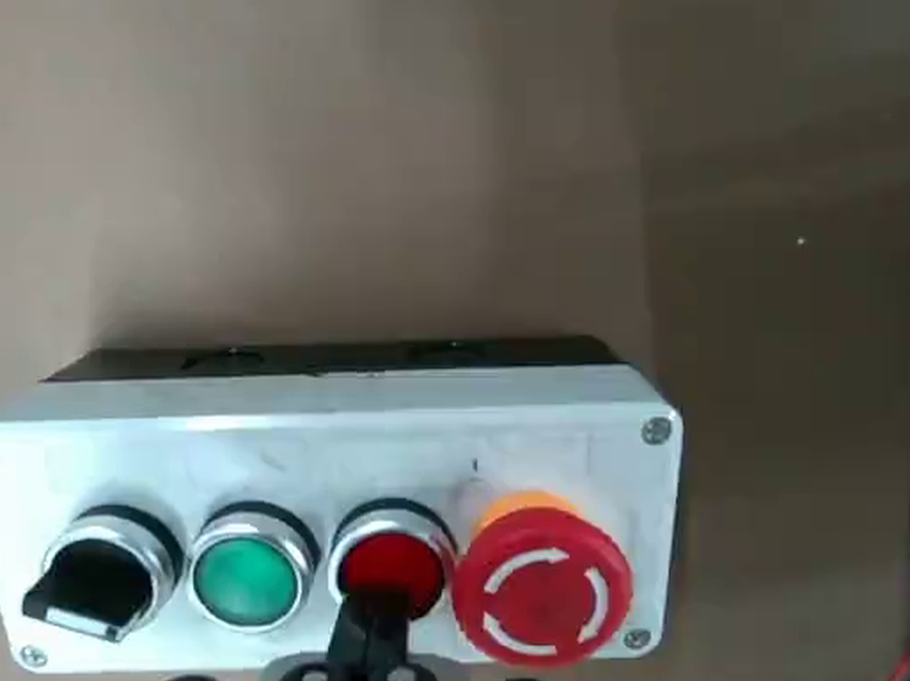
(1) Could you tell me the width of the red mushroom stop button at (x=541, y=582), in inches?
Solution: roughly 1.5 inches
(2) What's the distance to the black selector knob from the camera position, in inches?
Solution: roughly 6.1 inches
